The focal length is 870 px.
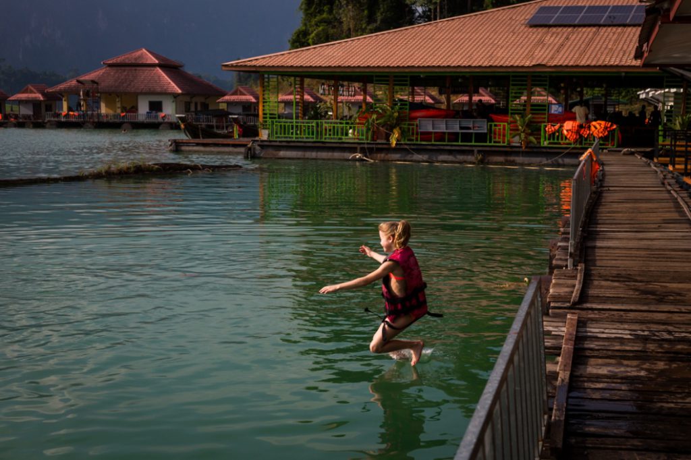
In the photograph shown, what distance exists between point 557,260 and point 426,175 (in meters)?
17.7

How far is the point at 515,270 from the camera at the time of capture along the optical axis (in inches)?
449

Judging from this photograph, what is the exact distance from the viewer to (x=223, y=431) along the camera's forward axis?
598 centimetres

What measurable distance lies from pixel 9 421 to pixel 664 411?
14.3 feet

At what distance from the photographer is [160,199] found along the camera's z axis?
65.7ft

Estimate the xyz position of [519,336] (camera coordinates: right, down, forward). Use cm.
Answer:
(70, 43, 349)

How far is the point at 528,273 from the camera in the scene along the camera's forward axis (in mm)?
11258

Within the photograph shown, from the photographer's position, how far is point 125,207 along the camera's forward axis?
1834 centimetres

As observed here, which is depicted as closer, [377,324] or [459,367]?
[459,367]

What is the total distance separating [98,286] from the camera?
10328mm

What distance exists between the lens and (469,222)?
16156 millimetres

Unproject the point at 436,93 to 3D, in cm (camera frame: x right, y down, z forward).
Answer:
(786, -1184, 7538)

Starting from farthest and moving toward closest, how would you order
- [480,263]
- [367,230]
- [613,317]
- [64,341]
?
1. [367,230]
2. [480,263]
3. [64,341]
4. [613,317]

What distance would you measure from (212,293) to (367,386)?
364 cm

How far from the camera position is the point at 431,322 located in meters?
8.78

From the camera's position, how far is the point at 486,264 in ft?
38.9

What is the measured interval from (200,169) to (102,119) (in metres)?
53.7

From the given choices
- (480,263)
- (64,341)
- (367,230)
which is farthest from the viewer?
(367,230)

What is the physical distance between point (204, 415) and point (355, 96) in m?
62.2

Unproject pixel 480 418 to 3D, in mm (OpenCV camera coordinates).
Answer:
(413, 576, 2658)

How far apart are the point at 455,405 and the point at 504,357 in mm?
3388

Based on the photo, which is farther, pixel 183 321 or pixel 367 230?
pixel 367 230

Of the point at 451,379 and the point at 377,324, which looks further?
the point at 377,324
